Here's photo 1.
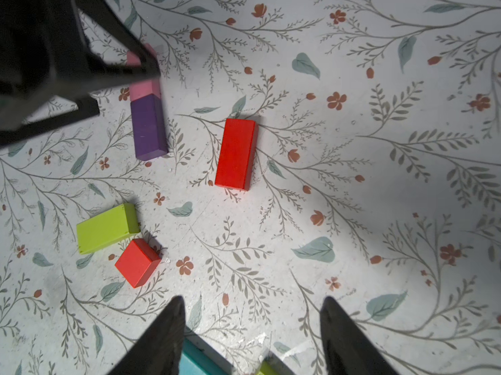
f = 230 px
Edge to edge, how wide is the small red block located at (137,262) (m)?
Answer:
0.033 m
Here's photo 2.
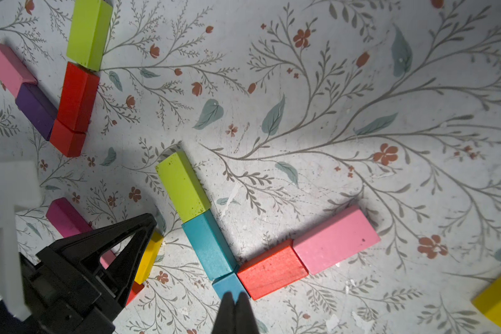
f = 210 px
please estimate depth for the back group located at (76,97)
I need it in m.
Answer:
0.222 m
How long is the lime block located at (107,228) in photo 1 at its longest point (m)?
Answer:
0.063 m
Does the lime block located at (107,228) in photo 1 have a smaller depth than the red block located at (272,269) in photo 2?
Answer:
no
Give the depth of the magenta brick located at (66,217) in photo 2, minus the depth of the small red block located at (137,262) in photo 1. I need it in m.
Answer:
0.047 m
